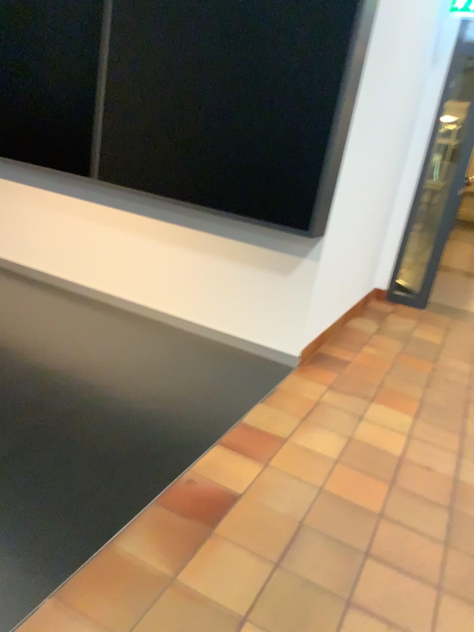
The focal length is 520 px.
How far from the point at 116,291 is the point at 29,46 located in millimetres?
1684

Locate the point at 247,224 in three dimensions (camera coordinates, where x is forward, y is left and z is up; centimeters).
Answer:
(299, -6, 48)

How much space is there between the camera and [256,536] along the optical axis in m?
1.88

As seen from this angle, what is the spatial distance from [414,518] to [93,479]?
130cm

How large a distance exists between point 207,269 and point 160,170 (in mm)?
685

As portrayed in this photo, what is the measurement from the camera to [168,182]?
315cm

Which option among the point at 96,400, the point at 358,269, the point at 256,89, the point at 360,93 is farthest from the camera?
the point at 358,269

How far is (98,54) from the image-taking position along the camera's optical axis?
3.19 metres

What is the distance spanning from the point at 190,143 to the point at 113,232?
98 centimetres

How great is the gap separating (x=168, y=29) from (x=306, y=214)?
1.32 metres

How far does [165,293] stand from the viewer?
11.8ft

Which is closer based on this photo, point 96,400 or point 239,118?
point 96,400

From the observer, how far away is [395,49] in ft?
11.7

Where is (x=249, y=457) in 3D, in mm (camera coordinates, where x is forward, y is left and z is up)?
(2365, -59, -665)

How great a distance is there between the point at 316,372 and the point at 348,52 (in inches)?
74.4

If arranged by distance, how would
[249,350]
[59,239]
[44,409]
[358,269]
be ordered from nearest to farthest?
1. [44,409]
2. [249,350]
3. [59,239]
4. [358,269]

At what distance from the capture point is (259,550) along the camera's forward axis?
1.82 metres

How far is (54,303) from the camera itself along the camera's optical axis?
3.81 meters

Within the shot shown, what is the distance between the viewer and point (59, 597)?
4.94 ft

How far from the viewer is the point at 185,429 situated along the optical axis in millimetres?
2486

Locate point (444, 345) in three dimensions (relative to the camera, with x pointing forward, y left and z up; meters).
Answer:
(4.30, -1.71, -0.30)

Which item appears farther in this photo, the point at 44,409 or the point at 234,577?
the point at 44,409

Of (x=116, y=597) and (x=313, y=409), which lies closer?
(x=116, y=597)
